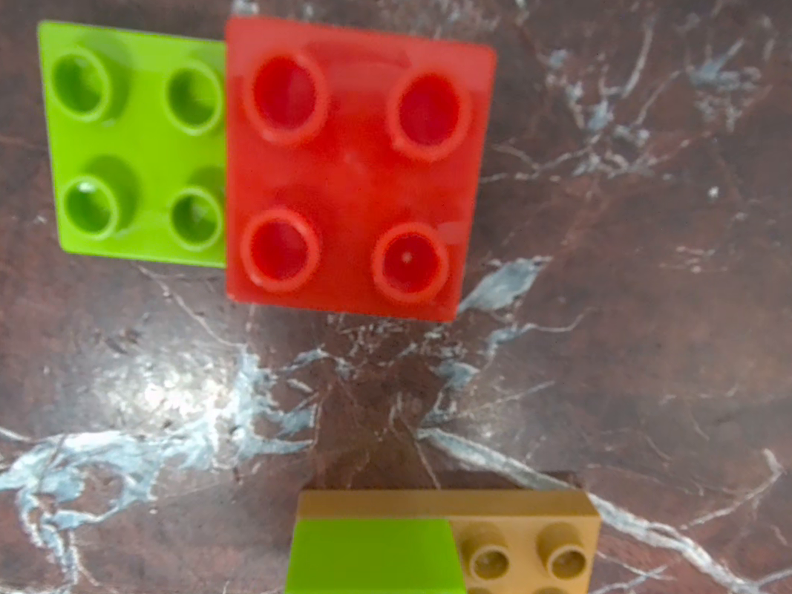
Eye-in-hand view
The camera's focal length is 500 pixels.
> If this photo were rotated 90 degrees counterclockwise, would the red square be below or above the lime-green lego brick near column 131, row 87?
above
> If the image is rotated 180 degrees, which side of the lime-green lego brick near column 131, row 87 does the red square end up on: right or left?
left
